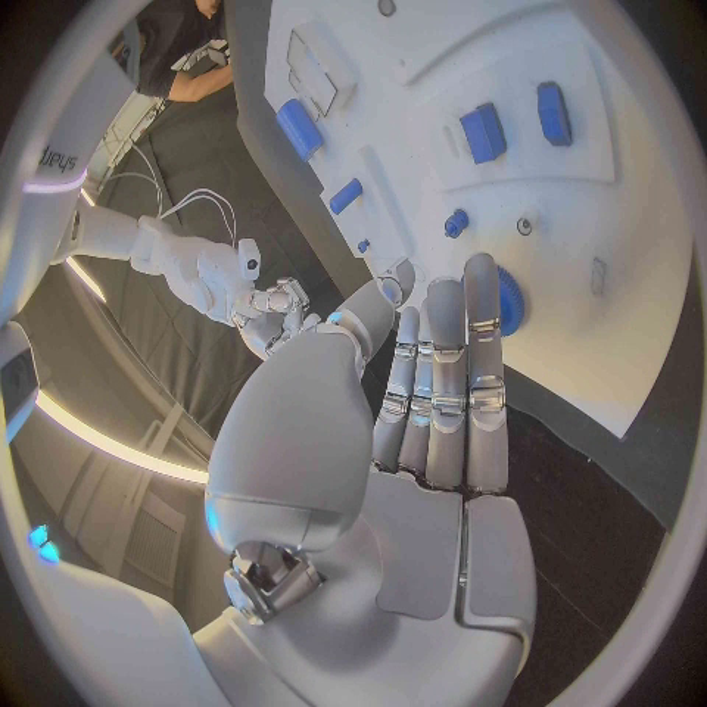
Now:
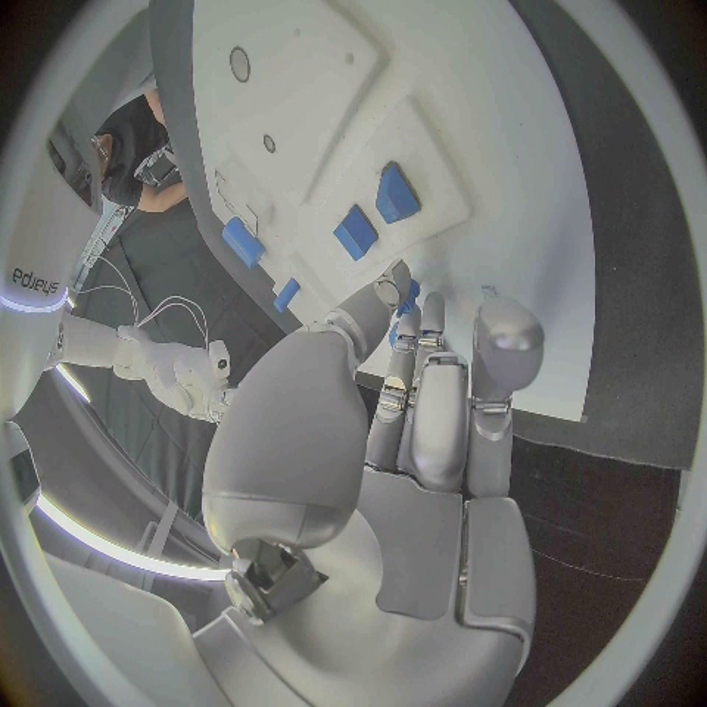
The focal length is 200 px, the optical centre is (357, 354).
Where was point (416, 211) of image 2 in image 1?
[563, 144]
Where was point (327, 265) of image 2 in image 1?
[411, 171]
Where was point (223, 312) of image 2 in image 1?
[251, 220]
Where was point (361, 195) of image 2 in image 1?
[502, 96]
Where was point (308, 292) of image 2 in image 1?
[372, 199]
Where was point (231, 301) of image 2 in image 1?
[262, 209]
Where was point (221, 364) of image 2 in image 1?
[251, 264]
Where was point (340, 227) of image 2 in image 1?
[474, 118]
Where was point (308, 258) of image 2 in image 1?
[387, 157]
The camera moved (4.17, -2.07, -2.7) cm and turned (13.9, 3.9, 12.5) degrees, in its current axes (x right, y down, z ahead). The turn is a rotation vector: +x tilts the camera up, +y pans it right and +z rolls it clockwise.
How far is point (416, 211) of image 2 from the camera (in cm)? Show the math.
Match in image 1: (563, 144)
Lens distortion: too large to triangulate
Estimated depth ≈ 9.1 cm
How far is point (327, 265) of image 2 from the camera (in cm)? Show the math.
Match in image 1: (411, 171)
Lens distortion: too large to triangulate
Estimated depth ≈ 19.5 cm
